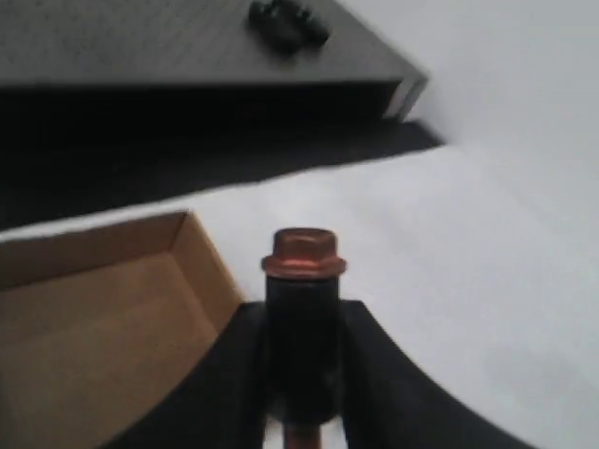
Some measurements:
<question>Estimate, in the real 3D scene, the distance from the cardboard box located at (208,275) to the point at (504,153). A rough figure will do.</question>
<answer>The distance of the cardboard box located at (208,275) from the point at (504,153) is about 18 in.</answer>
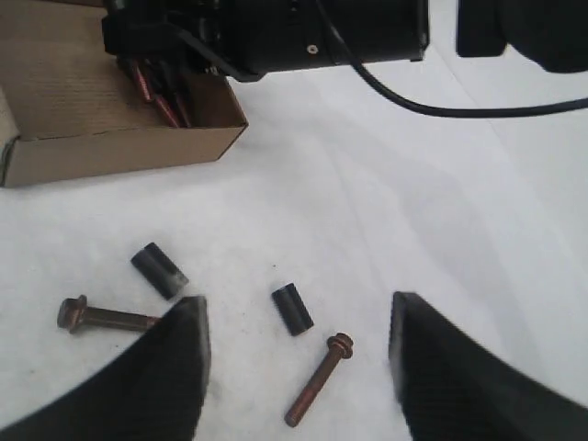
<question>Estimate, in the real 3D scene, the distance from the box located at (110,151) to the point at (19,331). A rough figure will do.</question>
<answer>The distance of the box located at (110,151) from the point at (19,331) is about 4 in.</answer>
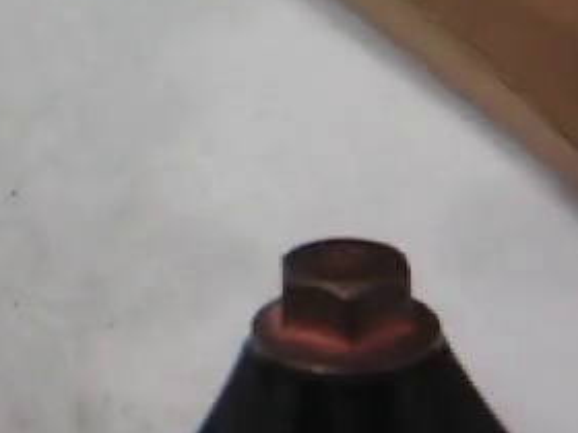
<question>Estimate, in the real 3D scene, the distance from the point at (438,7) to the bolt located at (347,300). A rough figure will do.</question>
<answer>The distance of the point at (438,7) from the bolt located at (347,300) is about 6 in.</answer>
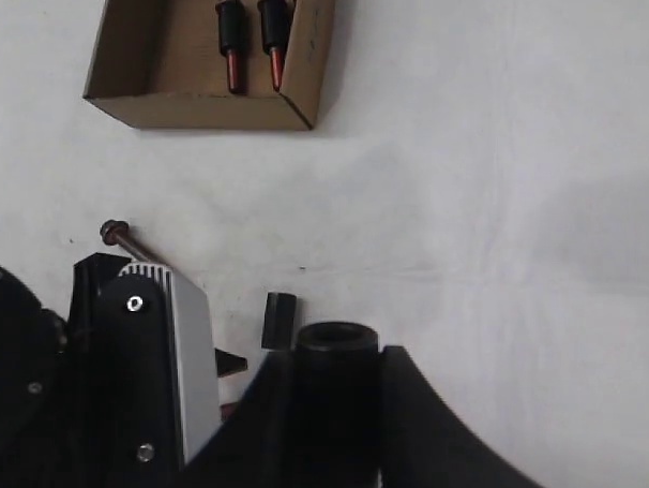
<question>Estimate, in the real 3D scene, the distance from the point at (141,142) to the point at (121,486). A rough figure will do.</question>
<answer>The distance of the point at (141,142) from the point at (121,486) is about 11 in.</answer>
